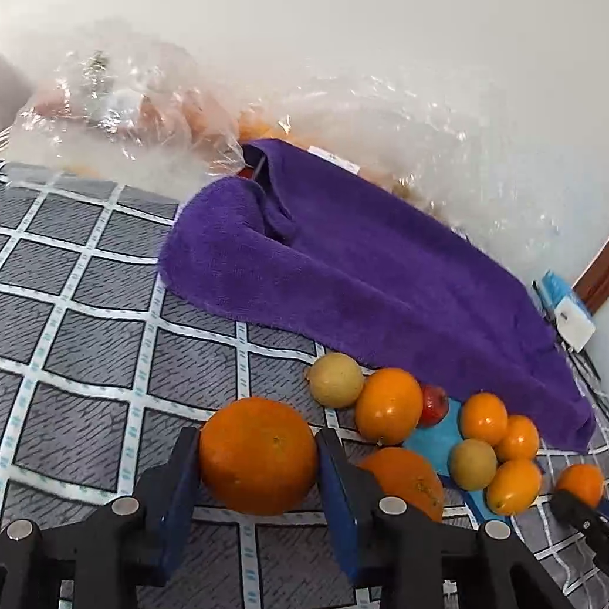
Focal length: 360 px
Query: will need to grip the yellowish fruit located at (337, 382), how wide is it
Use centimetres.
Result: 2.5cm
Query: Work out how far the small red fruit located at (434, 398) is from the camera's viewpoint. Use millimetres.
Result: 165mm
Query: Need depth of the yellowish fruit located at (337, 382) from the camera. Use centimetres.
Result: 15.0cm
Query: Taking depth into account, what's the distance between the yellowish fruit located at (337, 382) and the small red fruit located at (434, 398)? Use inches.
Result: 2.3in
